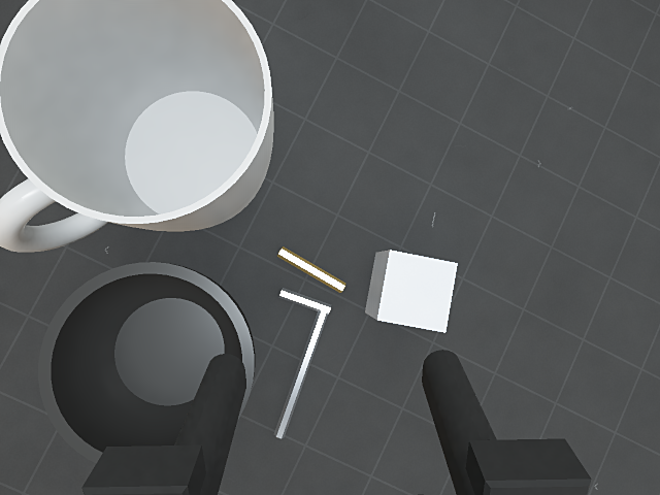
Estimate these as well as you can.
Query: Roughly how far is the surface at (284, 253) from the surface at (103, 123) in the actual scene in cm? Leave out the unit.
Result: 9.6
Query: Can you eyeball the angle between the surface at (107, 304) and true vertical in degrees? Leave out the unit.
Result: 26
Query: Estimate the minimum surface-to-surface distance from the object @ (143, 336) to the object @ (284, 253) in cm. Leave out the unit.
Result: 3.2
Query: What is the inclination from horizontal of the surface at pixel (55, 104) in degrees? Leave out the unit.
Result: 88
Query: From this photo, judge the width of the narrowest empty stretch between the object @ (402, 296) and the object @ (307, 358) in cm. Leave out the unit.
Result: 1.7
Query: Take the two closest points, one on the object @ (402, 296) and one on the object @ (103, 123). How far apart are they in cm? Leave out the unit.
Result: 6.1
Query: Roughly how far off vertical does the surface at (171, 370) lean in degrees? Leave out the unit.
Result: 90
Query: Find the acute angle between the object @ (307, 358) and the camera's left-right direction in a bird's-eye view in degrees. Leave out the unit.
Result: 70
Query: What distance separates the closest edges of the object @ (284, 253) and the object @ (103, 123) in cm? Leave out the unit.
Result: 2.6
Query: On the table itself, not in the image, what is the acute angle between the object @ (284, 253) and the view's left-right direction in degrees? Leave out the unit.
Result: 30
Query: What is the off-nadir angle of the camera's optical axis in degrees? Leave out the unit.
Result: 6
